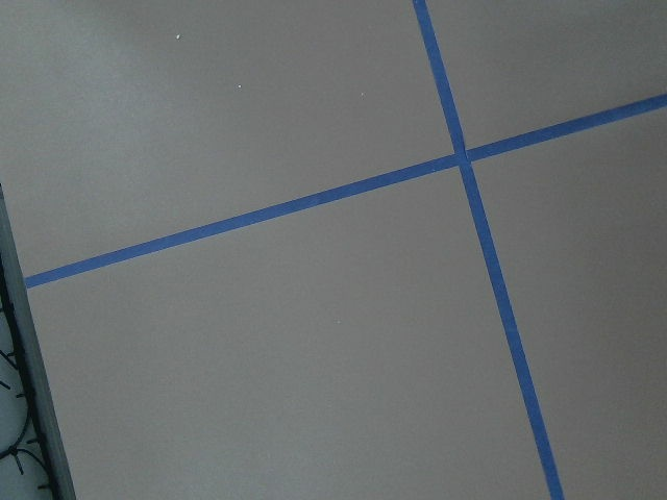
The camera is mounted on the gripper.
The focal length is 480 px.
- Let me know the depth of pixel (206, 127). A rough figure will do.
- It's 42 centimeters away.
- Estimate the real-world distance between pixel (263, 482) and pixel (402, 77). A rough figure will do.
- My estimate is 36 centimeters.
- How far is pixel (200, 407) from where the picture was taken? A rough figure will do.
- 42 centimeters, roughly.
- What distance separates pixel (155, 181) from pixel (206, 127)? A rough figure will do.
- The distance is about 7 centimeters.
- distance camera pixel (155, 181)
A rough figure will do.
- It's 42 centimeters away.
